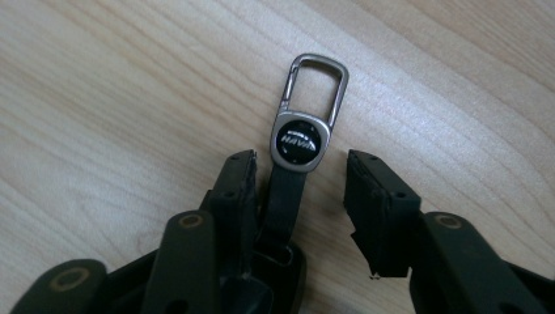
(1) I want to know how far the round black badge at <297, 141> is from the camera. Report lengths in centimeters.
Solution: approximately 10.1 cm
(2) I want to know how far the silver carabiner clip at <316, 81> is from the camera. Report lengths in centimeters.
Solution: approximately 10.8 cm
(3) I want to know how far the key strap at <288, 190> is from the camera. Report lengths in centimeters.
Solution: approximately 8.9 cm
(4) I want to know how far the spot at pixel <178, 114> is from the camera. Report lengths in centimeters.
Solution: approximately 10.9 cm
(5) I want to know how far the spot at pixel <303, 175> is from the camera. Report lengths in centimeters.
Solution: approximately 9.8 cm
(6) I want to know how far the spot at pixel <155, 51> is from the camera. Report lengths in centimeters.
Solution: approximately 10.8 cm
